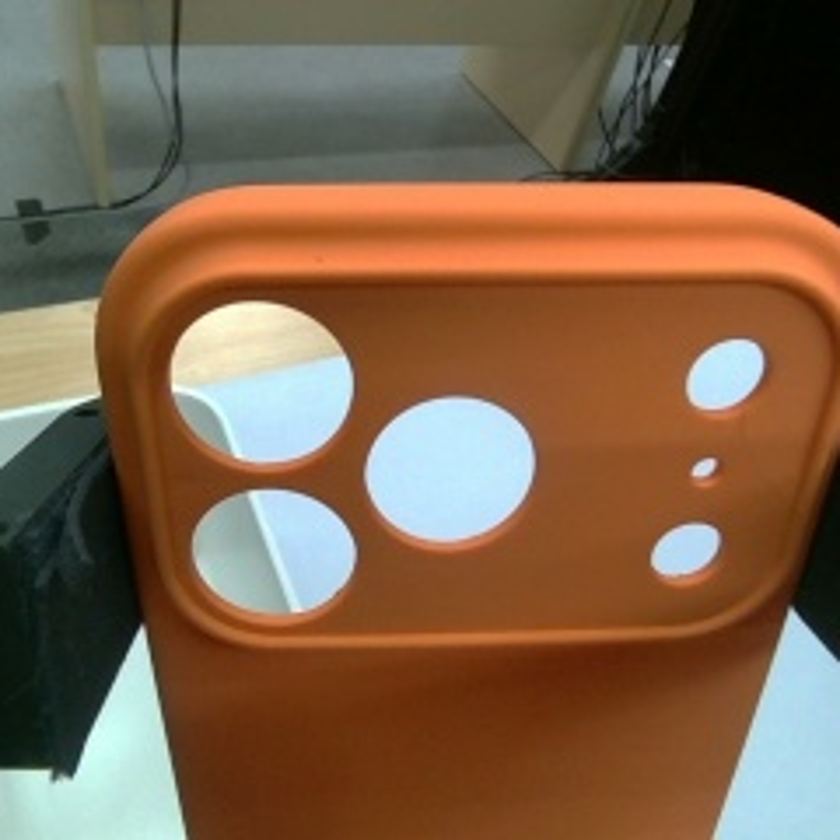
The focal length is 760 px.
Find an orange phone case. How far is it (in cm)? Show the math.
Location: (512, 691)
Edge pixels: (127, 512), (817, 512)
Size in pixels = 817 - 127 = 690 px
Real size ≈ 7.6 cm
Depth = focal length × real size / size in pixels = 760 × 7.6 / 690 = 8.4 cm
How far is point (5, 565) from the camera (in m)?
0.065
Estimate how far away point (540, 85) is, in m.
1.989
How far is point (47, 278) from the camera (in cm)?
140.8
